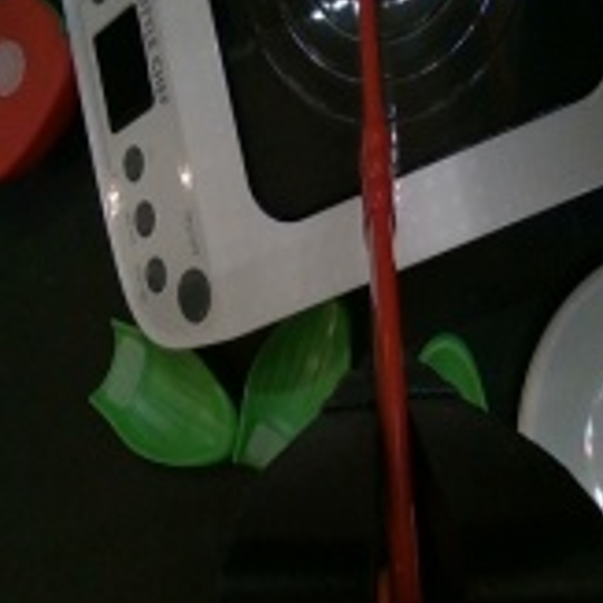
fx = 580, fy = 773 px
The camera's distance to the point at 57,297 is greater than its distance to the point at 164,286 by 0.04 m.
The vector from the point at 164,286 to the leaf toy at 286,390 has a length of 0.05 m.
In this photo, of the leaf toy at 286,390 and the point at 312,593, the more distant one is the leaf toy at 286,390.
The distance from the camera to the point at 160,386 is 0.21 m.
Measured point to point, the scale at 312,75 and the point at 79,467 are 0.13 m apart.
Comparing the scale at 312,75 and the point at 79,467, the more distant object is the point at 79,467.
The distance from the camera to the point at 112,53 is 0.19 m.
